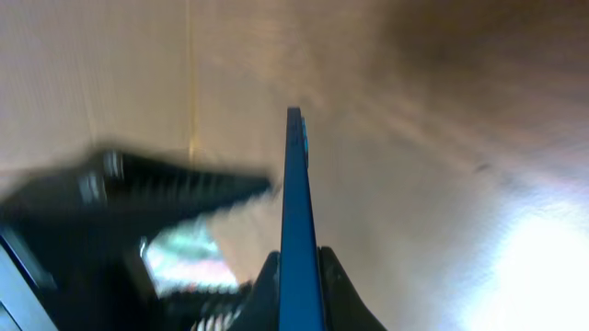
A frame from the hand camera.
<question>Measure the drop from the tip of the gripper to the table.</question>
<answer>The tips are 15.6 centimetres up.</answer>
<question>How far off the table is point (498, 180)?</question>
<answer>It's 0.0 centimetres up.</answer>
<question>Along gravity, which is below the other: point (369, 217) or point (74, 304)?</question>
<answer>Point (369, 217) is lower.</answer>
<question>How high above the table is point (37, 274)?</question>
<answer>It's 22.0 centimetres up.</answer>
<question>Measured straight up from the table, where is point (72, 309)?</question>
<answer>Its height is 21.7 centimetres.</answer>
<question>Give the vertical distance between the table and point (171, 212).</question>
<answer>Its height is 18.6 centimetres.</answer>
